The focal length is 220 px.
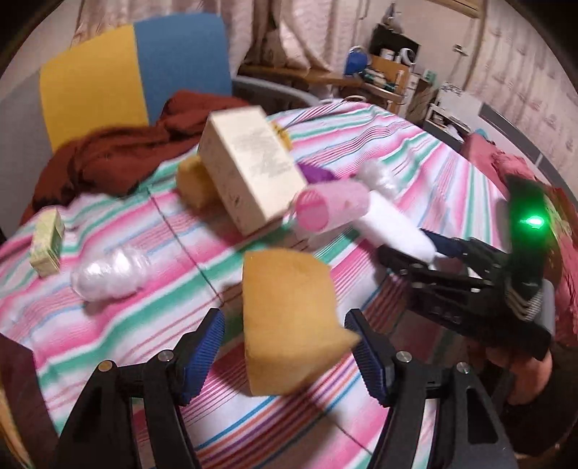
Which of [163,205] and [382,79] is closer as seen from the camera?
[163,205]

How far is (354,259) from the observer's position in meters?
0.188

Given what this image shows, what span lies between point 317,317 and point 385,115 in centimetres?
65.9

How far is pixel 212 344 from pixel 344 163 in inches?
11.34

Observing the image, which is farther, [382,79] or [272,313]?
[382,79]

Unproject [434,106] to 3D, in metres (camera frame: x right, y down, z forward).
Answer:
(1.734, -1.674, 1.703)

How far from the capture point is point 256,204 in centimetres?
14.8

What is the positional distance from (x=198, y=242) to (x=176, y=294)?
2.00 inches

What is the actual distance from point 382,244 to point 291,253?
0.341 feet

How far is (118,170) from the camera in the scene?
0.615 feet

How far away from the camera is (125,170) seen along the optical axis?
0.192 m

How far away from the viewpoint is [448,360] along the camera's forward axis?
13.0 cm

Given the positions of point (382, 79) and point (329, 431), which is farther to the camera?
point (382, 79)

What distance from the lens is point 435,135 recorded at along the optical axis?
1.792 metres

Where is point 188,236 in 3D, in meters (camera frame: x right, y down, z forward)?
(-0.083, -0.013, 0.182)

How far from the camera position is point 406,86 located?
1.377 m

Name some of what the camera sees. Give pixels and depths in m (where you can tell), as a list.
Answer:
- small green box (47, 242)
- yellow sponge (289, 318): 0.094 m
- dark red garment (119, 159): 0.192 m

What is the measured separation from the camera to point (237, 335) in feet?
0.448
